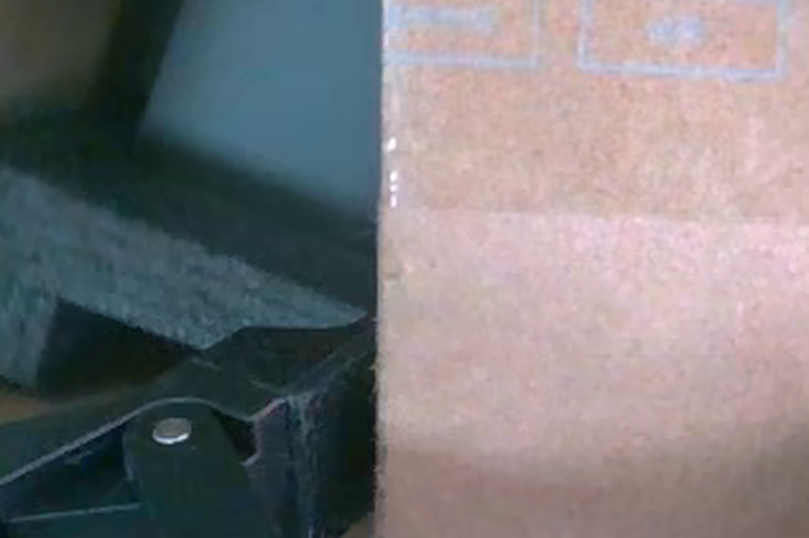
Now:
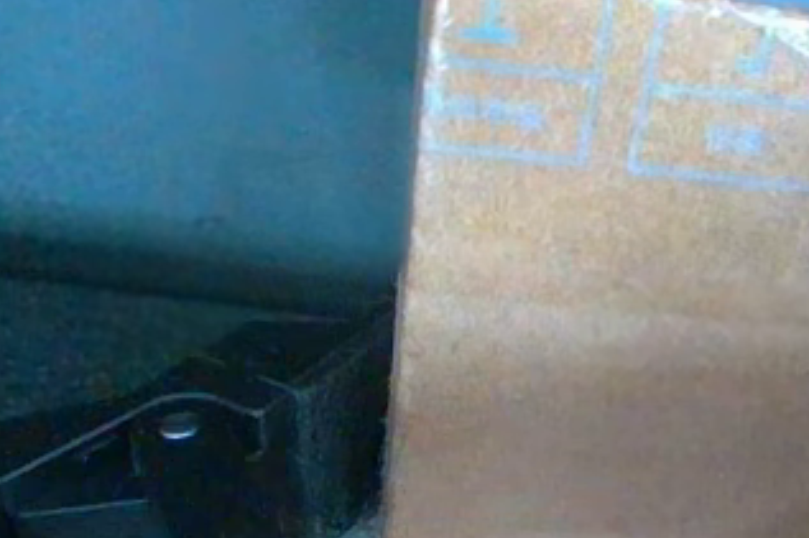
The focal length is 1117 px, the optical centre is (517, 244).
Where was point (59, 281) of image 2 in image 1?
[256, 210]
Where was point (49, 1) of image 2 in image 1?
[307, 48]
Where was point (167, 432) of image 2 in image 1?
on the gripper
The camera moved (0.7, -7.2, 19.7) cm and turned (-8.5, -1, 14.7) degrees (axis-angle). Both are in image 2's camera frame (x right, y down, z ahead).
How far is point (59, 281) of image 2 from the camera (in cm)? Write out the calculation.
Match in image 1: (256, 210)
Lens distortion: small
Corrected for the turn = (256, 210) rotated by (8.5, 1, -14.7) degrees = (252, 110)
Disparity in x = 252 − 59 = 193 px
Pixels from centre = 252 − 517 = -265 px
Depth = (focal length × move right − pixels from centre × move ahead) ÷ disparity = (1117 × 0.7 − (-265) × 19.7) ÷ 193 = (781.9 − (-5220.5)) ÷ 193 = 6002.4 ÷ 193 = 31.1 cm
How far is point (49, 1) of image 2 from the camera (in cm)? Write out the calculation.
Match in image 1: (307, 48)
Lens distortion: small
Corrected for the turn = (307, 48) rotated by (8.5, 1, -14.7) degrees = (254, -66)
Disparity in x = 254 − 49 = 205 px
Pixels from centre = 254 − 517 = -263 px
Depth = (focal length × move right − pixels from centre × move ahead) ÷ disparity = (1117 × 0.7 − (-263) × 19.7) ÷ 205 = (781.9 − (-5181.1)) ÷ 205 = 5963 ÷ 205 = 29.1 cm
